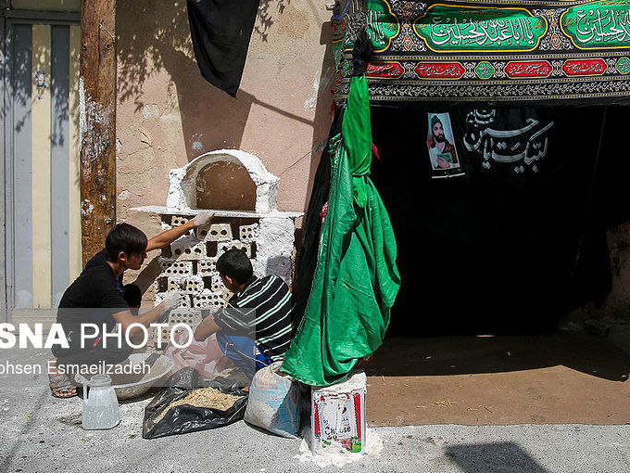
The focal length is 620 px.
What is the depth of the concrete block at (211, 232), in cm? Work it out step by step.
Opposite edges: (195, 233), (232, 231)
Physical size ~ 27.4 cm
Size in the image = sqrt((232 - 195)**2 + (233 - 231)**2) = 37 px
Distance from the camera = focal length * physical size / size in the image = 620 * 27.4 / 37 = 459.1 cm
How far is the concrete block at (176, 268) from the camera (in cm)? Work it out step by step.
Opposite edges: (163, 270), (192, 269)
Physical size ~ 21.2 cm
Size in the image = sqrt((192 - 163)**2 + (270 - 269)**2) = 29 px
Distance from the camera = focal length * physical size / size in the image = 620 * 21.2 / 29 = 453.2 cm
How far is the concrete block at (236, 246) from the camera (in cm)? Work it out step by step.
Opposite edges: (218, 247), (254, 250)
Physical size ~ 26.6 cm
Size in the image = sqrt((254 - 218)**2 + (250 - 247)**2) = 36 px
Distance from the camera = focal length * physical size / size in the image = 620 * 26.6 / 36 = 458.1 cm
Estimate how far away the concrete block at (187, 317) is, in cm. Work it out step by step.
Opposite edges: (168, 315), (203, 318)
Physical size ~ 25.4 cm
Size in the image = sqrt((203 - 168)**2 + (318 - 315)**2) = 35 px
Distance from the camera = focal length * physical size / size in the image = 620 * 25.4 / 35 = 449.9 cm
